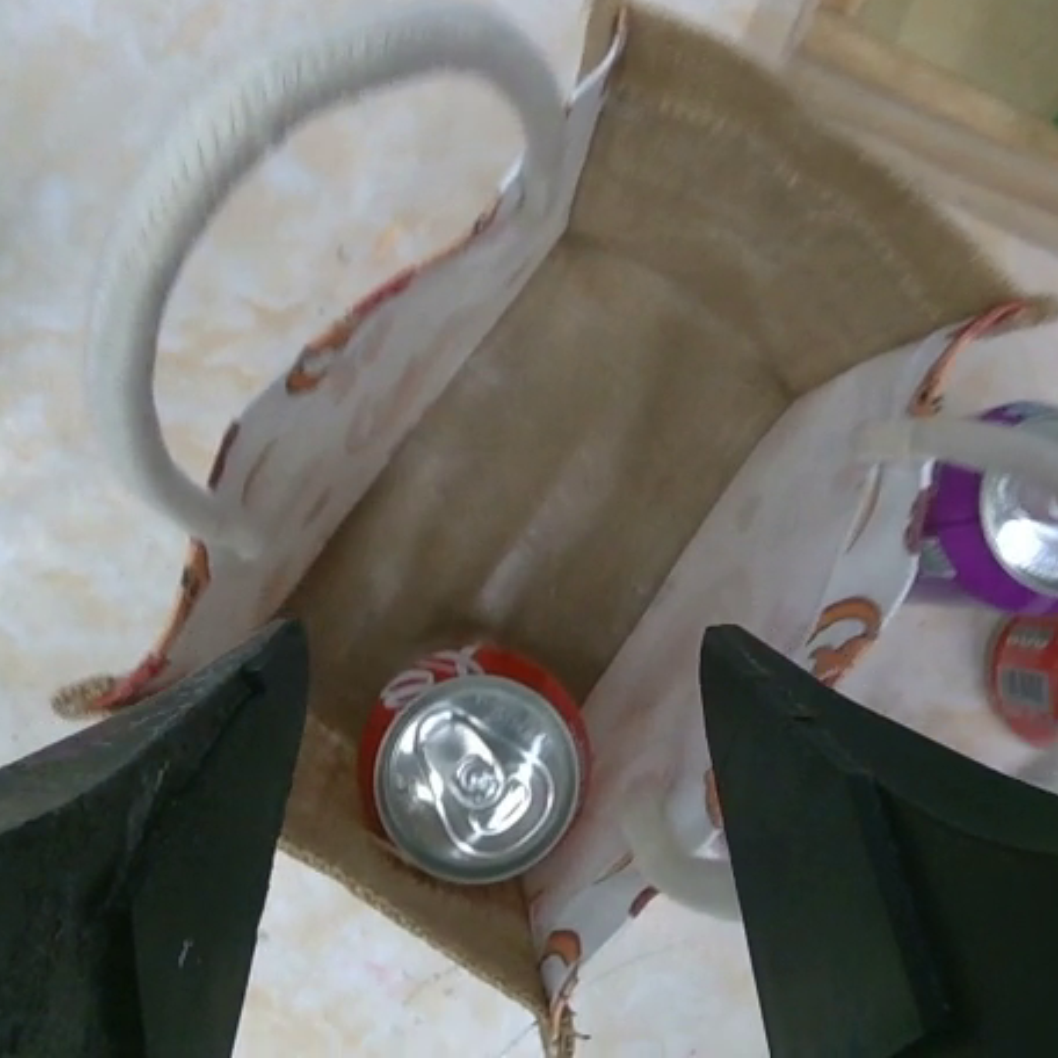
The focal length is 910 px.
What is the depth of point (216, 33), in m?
0.36
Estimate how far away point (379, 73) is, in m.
0.12
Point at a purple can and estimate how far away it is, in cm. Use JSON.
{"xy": [1010, 548], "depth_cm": 26.0}
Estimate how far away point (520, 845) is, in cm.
23.6
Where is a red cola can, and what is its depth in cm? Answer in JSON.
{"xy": [474, 750], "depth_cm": 23.7}
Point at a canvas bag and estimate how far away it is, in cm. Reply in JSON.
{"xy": [562, 448], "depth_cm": 36.2}
